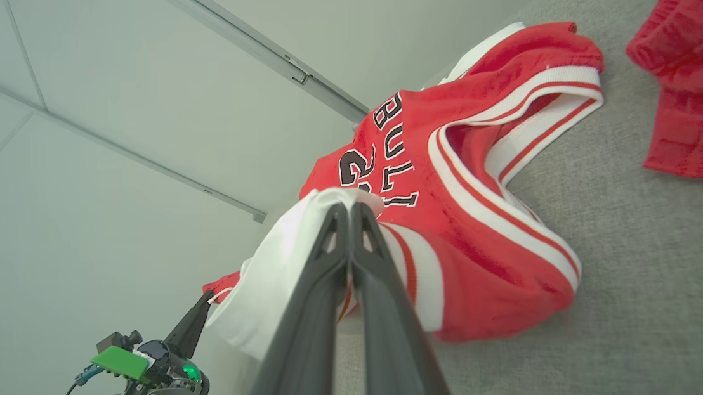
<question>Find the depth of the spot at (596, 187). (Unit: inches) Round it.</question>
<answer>5 inches</answer>
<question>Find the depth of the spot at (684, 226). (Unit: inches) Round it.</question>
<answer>4 inches</answer>
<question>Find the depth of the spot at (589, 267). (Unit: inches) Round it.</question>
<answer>5 inches</answer>
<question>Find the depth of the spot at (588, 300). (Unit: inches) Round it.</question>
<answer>5 inches</answer>
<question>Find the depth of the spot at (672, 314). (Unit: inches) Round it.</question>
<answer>4 inches</answer>
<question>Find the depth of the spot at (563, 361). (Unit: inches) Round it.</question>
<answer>5 inches</answer>
